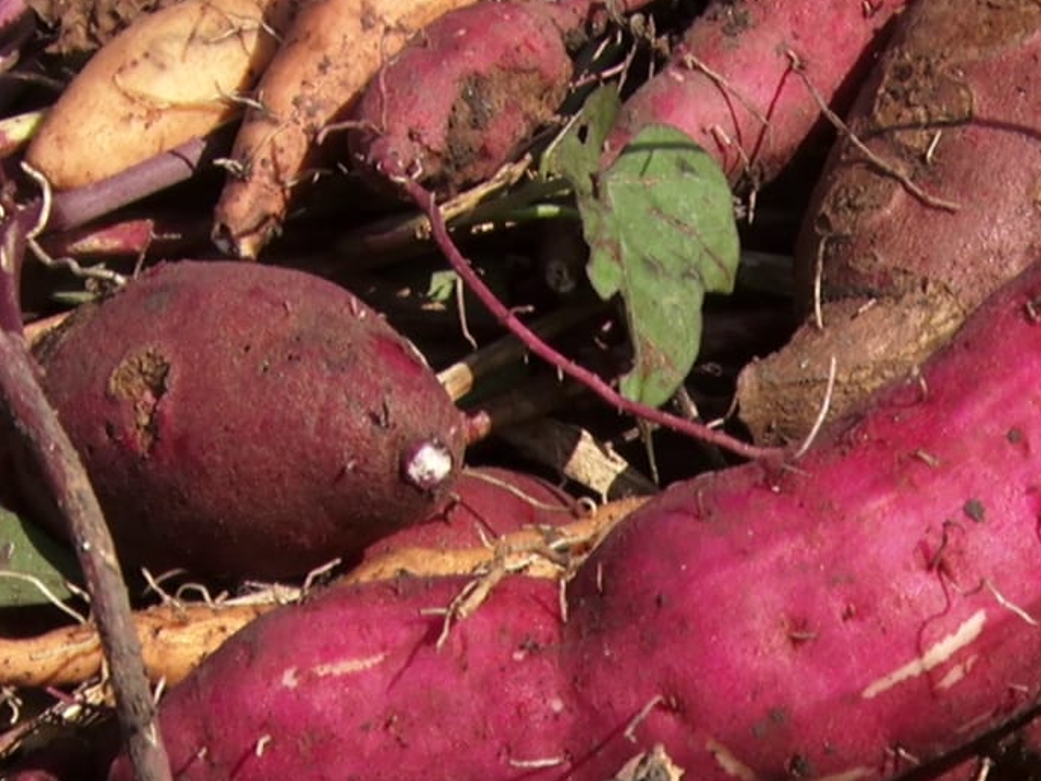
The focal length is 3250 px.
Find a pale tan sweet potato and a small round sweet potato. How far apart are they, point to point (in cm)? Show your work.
Pale tan sweet potato: pixel (1009, 130), depth ≈ 50.7 cm
Small round sweet potato: pixel (248, 418), depth ≈ 47.5 cm
Gap across the image ≈ 12.1 cm
Depth gap = 50.7 − 47.5 = 3.2 cm
Straight-line distance = √(gap across the image² + depth gap²) = √(12.1² + 3.2²) = 12.5 cm
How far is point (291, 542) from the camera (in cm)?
48.6
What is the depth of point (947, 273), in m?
0.501
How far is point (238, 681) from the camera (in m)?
0.460
